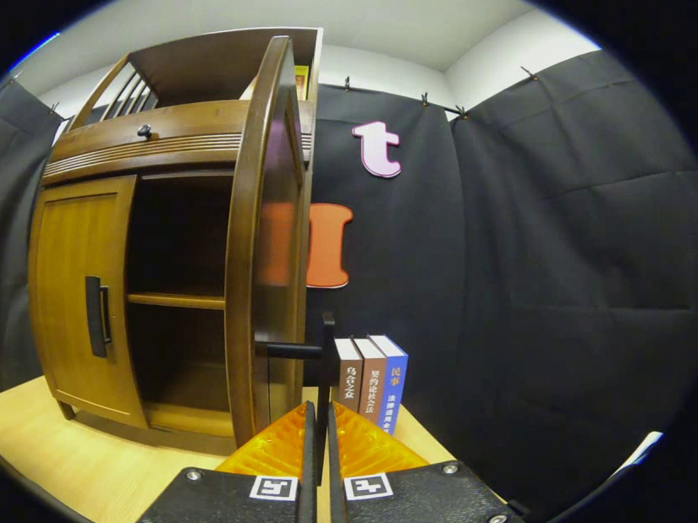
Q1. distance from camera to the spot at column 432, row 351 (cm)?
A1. 99.5 cm.

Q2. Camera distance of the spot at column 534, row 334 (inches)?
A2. 26.6 in.

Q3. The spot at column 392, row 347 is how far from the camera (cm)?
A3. 52.2 cm.

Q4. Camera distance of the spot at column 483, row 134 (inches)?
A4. 37.9 in.

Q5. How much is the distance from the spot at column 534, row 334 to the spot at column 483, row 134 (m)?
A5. 0.914 m.

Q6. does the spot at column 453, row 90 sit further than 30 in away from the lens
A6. Yes.

